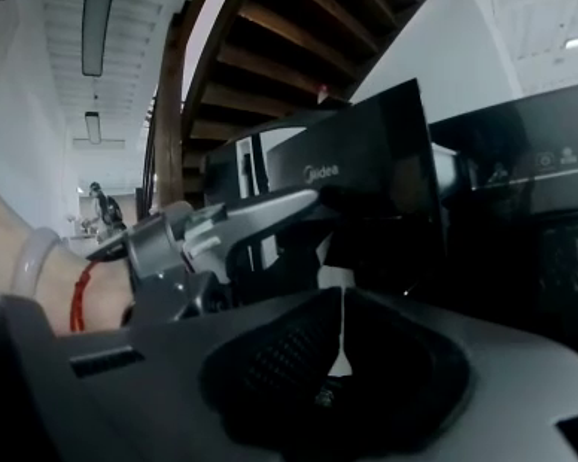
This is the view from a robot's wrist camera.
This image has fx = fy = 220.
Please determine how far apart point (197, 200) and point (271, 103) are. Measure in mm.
roughly 1100 millimeters
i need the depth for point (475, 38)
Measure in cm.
roughly 89.9 centimeters
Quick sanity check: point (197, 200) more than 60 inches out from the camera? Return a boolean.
true
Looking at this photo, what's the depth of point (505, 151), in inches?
roughly 6.2 inches
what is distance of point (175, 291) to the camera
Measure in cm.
roughly 11.3 centimeters
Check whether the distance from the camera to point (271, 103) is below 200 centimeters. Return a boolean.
true
